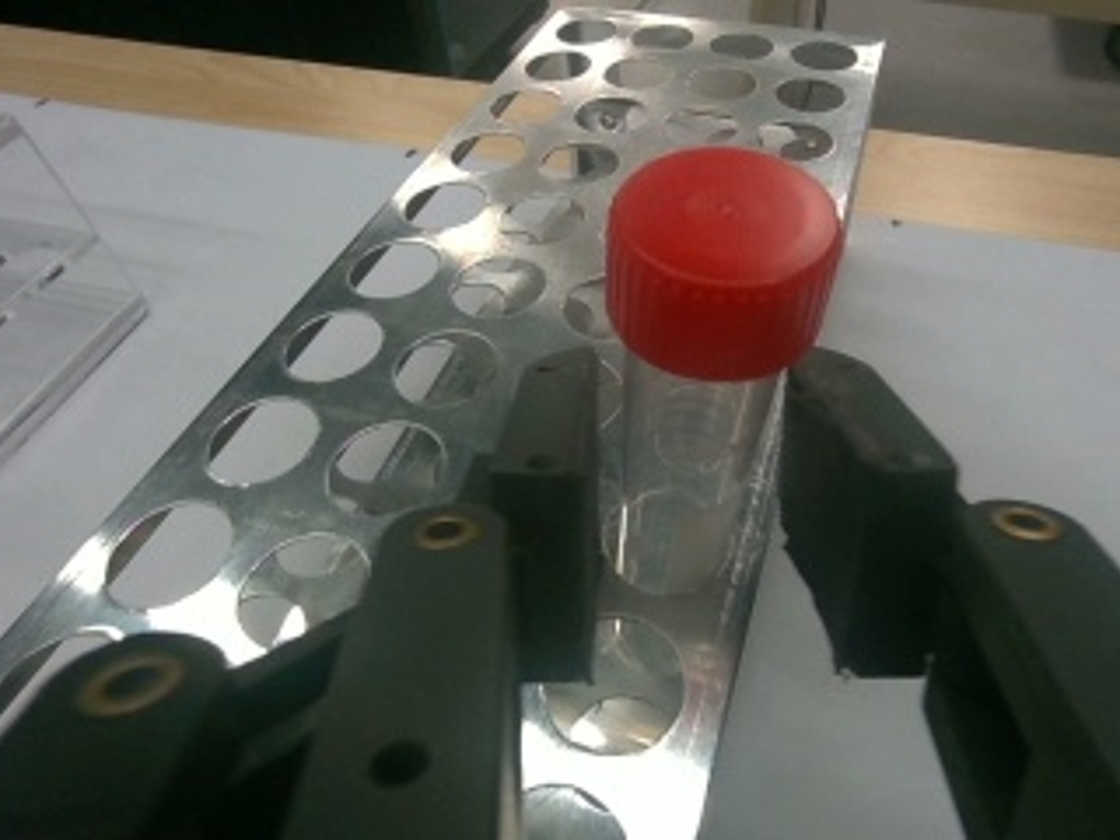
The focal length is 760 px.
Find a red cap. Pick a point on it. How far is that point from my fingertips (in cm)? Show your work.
Where the fingertips would meet: pixel (696, 464), depth ~ 11.2 cm
Red cap: pixel (722, 229), depth ~ 6.1 cm
Forward = object depth - fingertip depth = 6.1 - 11.2 = -5.1 cm
Right of the fingertips ~ -0.2 cm
Down from the fingertips ~ -2.2 cm
Total distance = sqrt(forward**2 + right**2 + down**2) = sqrt((-5.1)**2 + (-0.2)**2 + (-2.2)**2) = 5.6 cm
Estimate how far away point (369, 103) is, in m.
0.40
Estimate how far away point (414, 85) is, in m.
0.41
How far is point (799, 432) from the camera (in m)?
0.09
